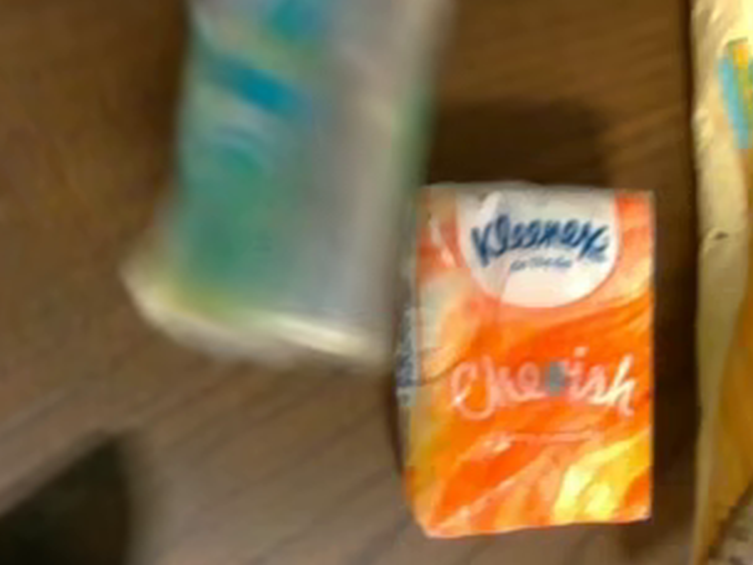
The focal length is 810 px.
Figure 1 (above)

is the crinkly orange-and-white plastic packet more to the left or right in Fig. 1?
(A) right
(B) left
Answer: (A) right
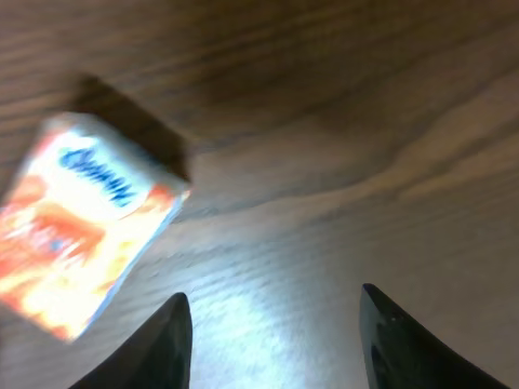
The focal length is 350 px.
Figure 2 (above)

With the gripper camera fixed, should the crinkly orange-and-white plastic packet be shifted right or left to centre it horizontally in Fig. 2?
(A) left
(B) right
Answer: (B) right
